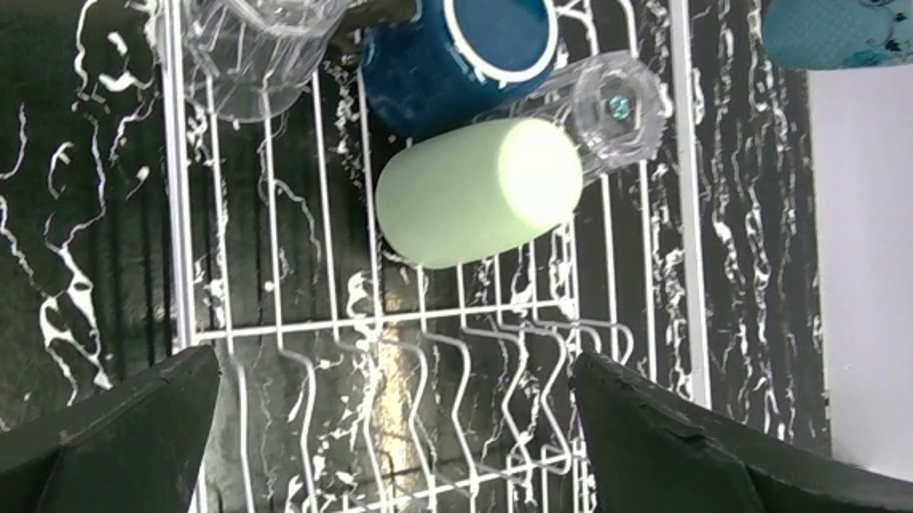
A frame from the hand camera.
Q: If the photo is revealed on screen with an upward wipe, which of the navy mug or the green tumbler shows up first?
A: the green tumbler
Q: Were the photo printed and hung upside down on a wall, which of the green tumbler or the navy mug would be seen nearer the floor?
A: the navy mug
